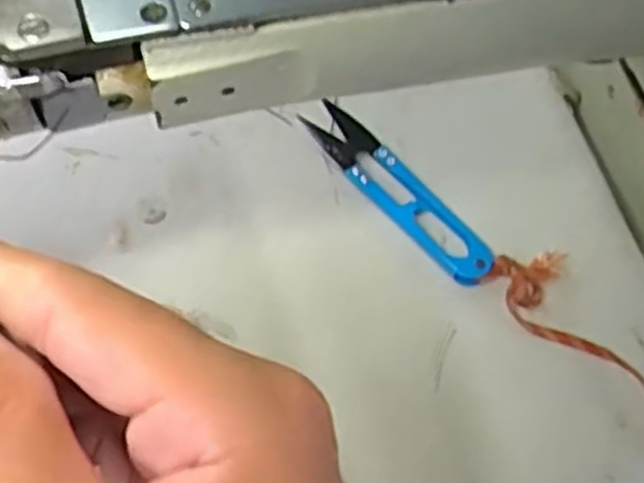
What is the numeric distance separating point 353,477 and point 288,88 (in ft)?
0.465

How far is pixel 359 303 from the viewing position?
0.315m

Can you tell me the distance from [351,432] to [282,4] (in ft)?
0.518

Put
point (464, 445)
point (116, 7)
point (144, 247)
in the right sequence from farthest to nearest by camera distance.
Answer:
point (144, 247)
point (464, 445)
point (116, 7)

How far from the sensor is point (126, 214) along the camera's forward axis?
325 mm

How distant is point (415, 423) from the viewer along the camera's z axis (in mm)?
294

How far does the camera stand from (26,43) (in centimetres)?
19.1

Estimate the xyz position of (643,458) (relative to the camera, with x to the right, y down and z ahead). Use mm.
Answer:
(114, 77, 293)

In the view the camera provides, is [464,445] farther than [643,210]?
No

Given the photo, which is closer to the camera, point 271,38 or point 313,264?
point 271,38

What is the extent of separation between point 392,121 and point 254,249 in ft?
0.276

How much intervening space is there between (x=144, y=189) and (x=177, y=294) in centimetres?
4.9

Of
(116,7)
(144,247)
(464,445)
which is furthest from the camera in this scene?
(144,247)

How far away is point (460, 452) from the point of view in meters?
0.288

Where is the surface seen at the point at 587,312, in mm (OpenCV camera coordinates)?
(101, 27, 314)

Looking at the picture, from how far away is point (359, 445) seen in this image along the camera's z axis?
0.959ft

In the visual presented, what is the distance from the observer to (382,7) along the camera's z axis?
0.688 feet

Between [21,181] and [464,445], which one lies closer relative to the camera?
[464,445]

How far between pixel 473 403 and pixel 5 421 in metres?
0.187

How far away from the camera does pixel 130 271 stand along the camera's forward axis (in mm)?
314

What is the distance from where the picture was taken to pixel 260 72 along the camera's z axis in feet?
0.707

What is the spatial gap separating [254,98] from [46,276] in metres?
0.086

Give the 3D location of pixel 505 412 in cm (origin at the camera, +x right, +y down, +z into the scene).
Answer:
(6.6, 6.1, 29.6)
